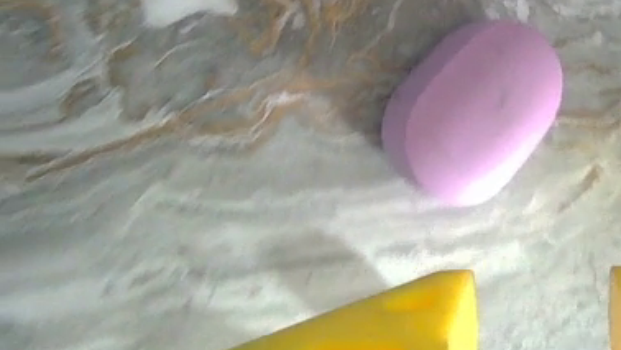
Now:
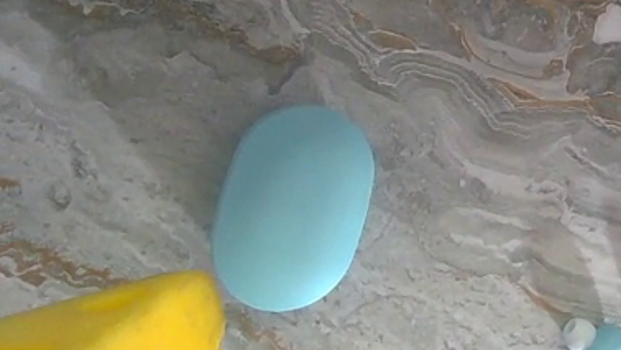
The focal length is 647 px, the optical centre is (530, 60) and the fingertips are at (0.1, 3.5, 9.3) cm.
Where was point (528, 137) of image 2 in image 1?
[74, 218]
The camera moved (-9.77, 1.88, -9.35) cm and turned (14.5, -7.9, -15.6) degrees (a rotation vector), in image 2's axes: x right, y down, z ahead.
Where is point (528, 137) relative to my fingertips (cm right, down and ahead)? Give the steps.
Same point in image 1: (74, 218)
Lens distortion: small
Corrected for the turn = (74, 218) rotated by (-14.5, 7.9, 15.6) degrees = (124, 261)
Parallax in x = 124 - 528 = -404 px
Pixels from centre = 124 - 530 = -406 px
Depth = (focal length × move right - pixels from centre × move ahead) / parallax = (647 × (-9.77) - (-406) × (-9.35)) / (-404) = (-6321.19 - 3796.1) / (-404) = -10117.29 / (-404) = 25.0 cm
Right of the camera = (x - centre x) × depth / focal length = (528 - 530) × 25.0 / 647 = -0.1 cm
Down from the camera = (y - centre y) × depth / focal length = (137 - 60) × 25.0 / 647 = 3.0 cm
From the fingertips = (right, down, depth) - fingertips = (-0.1, 3.0, 25.0) - (0.1, 3.5, 9.3) = (-0.2, -0.5, 15.7) cm
Between the fingers? no
